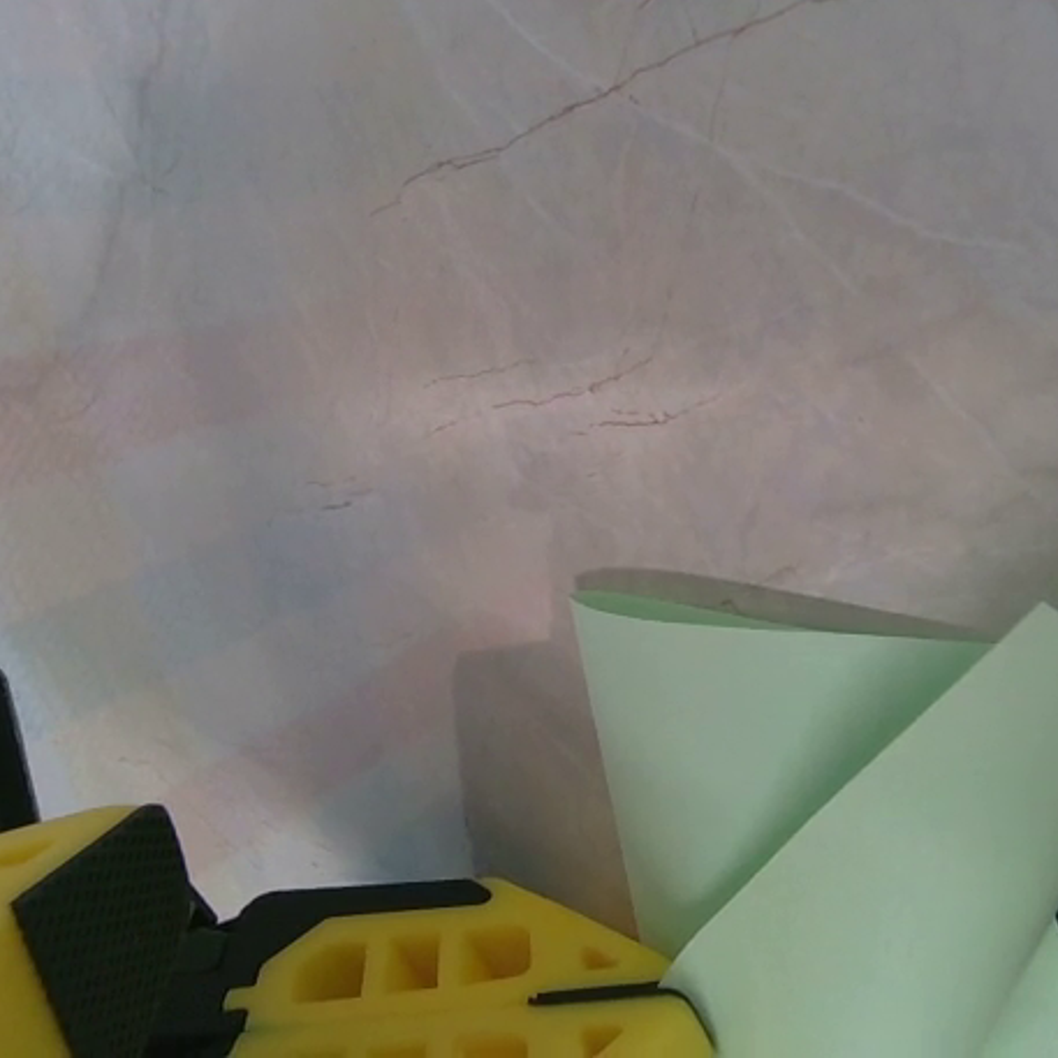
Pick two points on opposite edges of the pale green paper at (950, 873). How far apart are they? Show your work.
Physical span ≈ 2.4 cm
Opposite edges: (856, 778), (1031, 954)
Span in pixels = √((1031 - 856)² + (954 - 778)²) = 248 px
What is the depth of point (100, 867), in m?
0.081
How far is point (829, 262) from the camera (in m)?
0.088
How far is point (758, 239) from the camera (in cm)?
9.2
